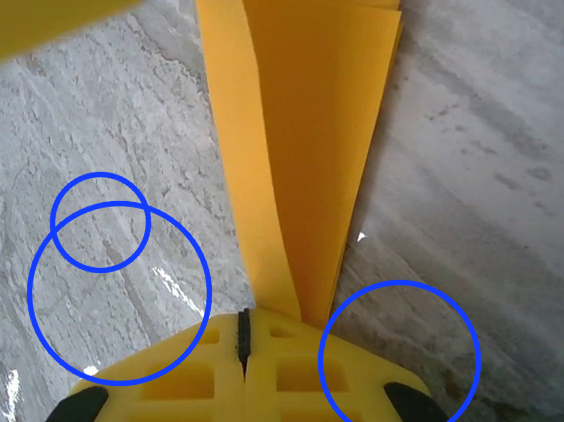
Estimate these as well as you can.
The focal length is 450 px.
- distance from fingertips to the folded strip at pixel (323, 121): 5 cm
